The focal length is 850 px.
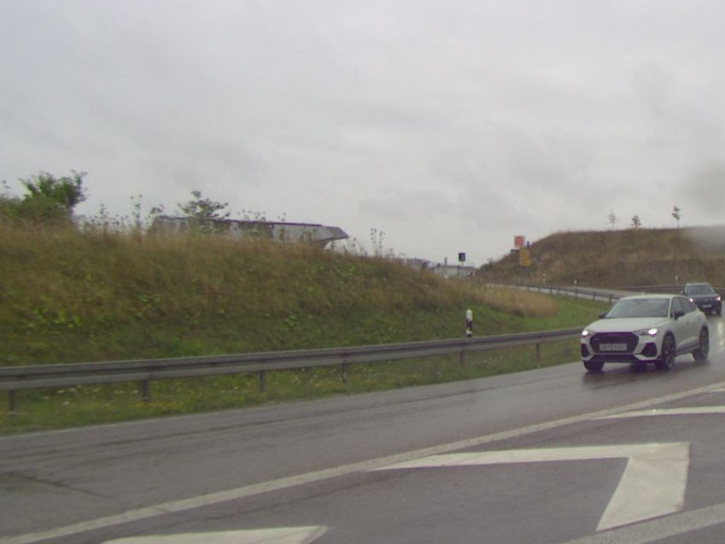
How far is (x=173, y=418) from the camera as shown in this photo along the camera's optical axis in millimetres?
11544

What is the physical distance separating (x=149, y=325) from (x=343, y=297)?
250 inches

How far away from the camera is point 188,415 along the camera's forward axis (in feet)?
38.9

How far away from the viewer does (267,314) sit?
21.5m

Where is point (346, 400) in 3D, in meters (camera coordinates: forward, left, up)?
(13.11, 0.21, -1.87)

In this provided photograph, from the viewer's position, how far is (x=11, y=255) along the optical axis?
19.0 metres

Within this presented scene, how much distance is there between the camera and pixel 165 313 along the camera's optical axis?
64.0 ft

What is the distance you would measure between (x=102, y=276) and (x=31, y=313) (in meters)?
2.30

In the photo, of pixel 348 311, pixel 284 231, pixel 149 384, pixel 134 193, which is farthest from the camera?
pixel 284 231

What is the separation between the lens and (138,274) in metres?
20.3

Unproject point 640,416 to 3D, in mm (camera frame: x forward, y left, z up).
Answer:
(8969, -3058, -1540)

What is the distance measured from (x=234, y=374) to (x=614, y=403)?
9.66 m

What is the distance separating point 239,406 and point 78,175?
71.1ft

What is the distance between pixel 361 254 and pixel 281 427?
18.7 metres

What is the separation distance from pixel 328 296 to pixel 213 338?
4.85m

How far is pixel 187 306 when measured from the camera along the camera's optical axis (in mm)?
20086

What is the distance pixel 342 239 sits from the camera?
27524 millimetres

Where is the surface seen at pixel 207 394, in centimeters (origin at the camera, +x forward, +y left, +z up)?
(1448, 244, -191)

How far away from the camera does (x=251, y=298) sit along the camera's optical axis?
21638 millimetres

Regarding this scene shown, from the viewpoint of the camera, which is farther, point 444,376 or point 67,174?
point 67,174

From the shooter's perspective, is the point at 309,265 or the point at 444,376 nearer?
the point at 444,376

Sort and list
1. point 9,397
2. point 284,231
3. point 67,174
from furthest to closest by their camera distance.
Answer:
point 67,174
point 284,231
point 9,397

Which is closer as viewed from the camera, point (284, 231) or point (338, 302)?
point (338, 302)
